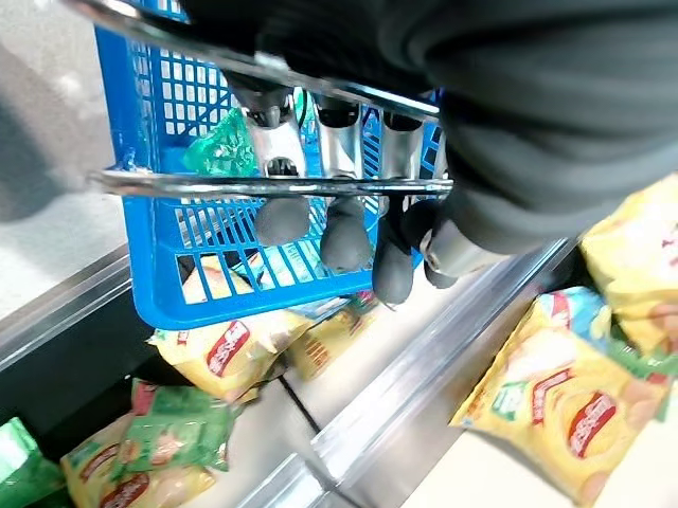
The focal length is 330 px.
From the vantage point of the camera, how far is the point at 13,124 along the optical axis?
48.6 centimetres

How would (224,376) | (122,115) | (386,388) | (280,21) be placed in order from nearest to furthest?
(280,21)
(122,115)
(386,388)
(224,376)

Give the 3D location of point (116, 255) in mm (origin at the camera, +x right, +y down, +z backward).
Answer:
(-405, -30, -587)

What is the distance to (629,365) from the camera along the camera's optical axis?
19.73 inches

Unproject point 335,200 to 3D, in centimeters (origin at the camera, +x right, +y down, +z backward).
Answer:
(-0.5, -3.0, -13.8)

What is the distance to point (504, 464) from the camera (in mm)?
465

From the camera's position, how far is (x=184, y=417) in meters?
0.564

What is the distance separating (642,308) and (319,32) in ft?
1.977

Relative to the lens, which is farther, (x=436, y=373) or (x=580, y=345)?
(x=580, y=345)

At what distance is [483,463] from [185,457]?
1.514ft

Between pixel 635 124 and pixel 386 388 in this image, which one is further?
pixel 386 388

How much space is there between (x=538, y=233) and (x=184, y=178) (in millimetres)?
93

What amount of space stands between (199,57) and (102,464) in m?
0.683

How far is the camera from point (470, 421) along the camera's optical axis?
1.397 ft

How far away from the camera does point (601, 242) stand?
0.438m

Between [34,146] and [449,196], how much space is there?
68.7 centimetres

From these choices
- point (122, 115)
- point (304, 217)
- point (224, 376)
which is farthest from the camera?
point (224, 376)

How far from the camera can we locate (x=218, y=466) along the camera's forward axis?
22.38 inches

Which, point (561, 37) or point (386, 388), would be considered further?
point (386, 388)

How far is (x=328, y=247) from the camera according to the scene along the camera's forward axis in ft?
0.424

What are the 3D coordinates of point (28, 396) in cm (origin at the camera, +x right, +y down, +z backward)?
(-48.6, 18.9, -50.4)

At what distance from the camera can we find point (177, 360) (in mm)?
539

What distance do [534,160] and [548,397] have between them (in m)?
0.452
